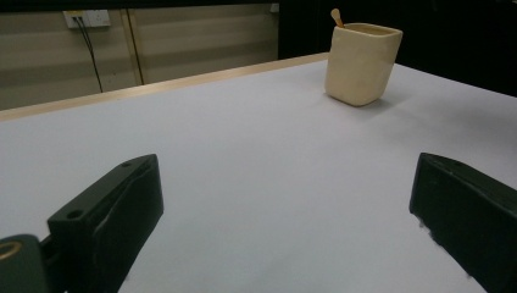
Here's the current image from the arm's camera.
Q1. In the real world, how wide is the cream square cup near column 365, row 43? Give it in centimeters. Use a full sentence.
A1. The cream square cup near column 365, row 43 is approximately 9.5 cm in width.

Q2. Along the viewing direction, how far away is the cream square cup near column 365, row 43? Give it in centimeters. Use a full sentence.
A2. The z-distance from the camera to the cream square cup near column 365, row 43 is 36.9 cm.

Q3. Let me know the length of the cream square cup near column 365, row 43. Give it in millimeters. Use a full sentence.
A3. The real-world length of the cream square cup near column 365, row 43 comes to approximately 137 mm.

